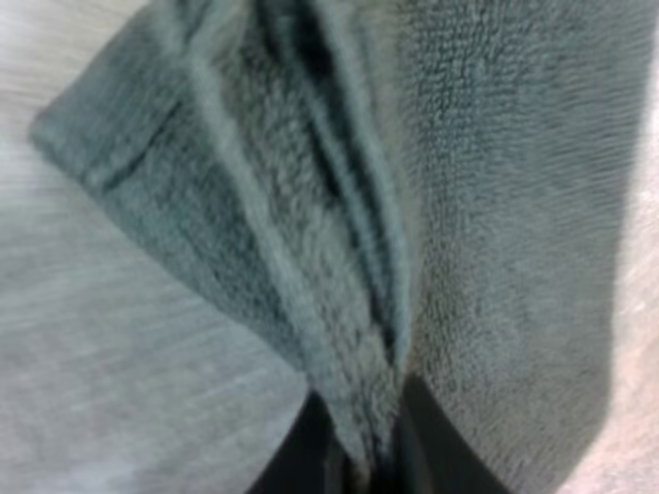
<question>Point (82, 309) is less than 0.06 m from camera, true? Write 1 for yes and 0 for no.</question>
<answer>0</answer>
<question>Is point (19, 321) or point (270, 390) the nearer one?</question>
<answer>point (19, 321)</answer>
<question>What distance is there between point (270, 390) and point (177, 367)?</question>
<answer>0.024 m</answer>
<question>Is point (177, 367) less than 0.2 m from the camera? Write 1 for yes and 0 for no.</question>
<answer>1</answer>
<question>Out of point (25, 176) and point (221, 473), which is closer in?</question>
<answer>point (25, 176)</answer>
